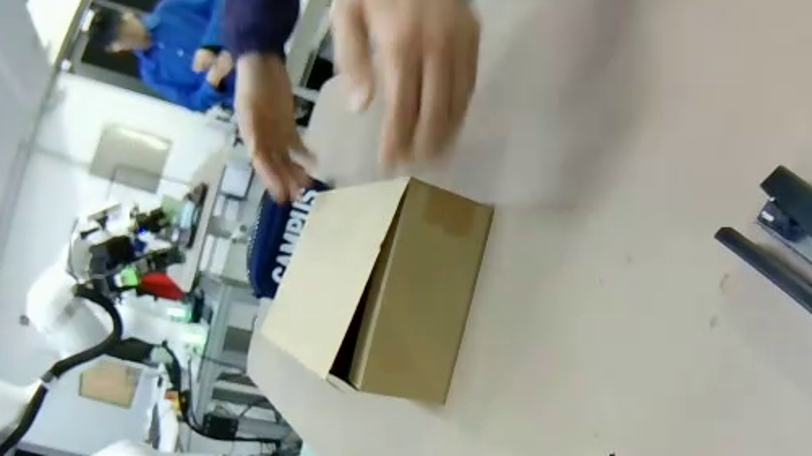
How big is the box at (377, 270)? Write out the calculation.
True size: about 18.2 cm
Edge pixels: (348, 384), (402, 178)
Apparent size = sqrt((402 - 348)^2 + (384 - 178)^2) = 213 px
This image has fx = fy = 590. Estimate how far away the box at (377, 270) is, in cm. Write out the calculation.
Depth = focal length * true size / apparent size = 590 * 18.2 / 213 = 50.4 cm
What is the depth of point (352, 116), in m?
0.918
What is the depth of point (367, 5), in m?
0.359
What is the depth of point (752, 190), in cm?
29.8
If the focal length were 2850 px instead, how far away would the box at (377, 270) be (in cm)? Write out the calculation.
Depth = focal length * true size / apparent size = 2850 * 18.2 / 213 = 243.5 cm
